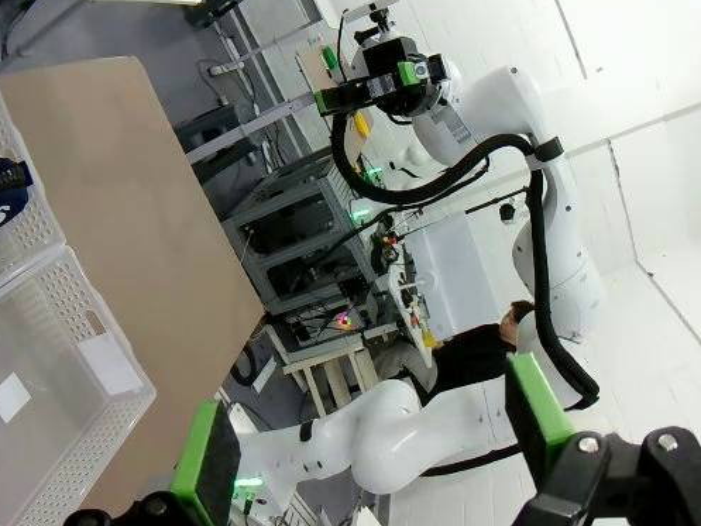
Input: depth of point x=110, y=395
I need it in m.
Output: ~0.595 meters
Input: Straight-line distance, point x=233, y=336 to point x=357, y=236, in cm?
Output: ~159.4 centimeters
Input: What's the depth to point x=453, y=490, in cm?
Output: ~304.1 centimeters
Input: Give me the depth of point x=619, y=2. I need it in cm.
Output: ~338.2 centimeters
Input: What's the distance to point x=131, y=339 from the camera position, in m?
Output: ~0.681 meters
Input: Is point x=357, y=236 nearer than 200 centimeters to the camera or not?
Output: no
